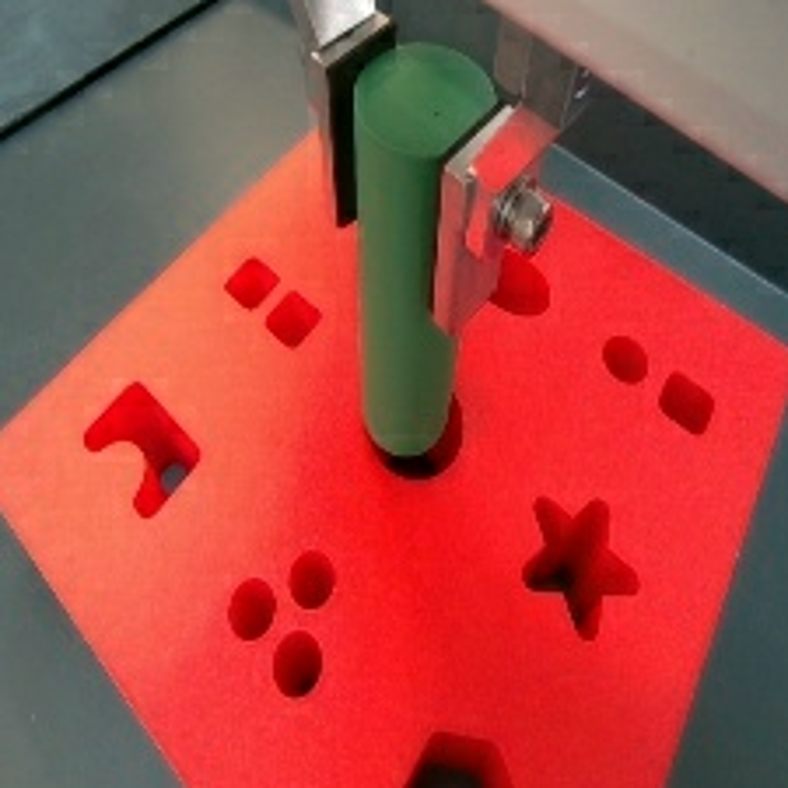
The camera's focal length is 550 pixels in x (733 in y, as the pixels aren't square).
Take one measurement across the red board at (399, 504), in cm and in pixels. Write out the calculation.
True size ~ 24.9 cm
Edge pixels: (42, 392), (720, 606)
Size in the image = sqrt((720 - 42)**2 + (606 - 392)**2) = 711 px
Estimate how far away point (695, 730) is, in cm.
20.2
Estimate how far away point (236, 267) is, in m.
0.241
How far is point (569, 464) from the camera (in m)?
0.197
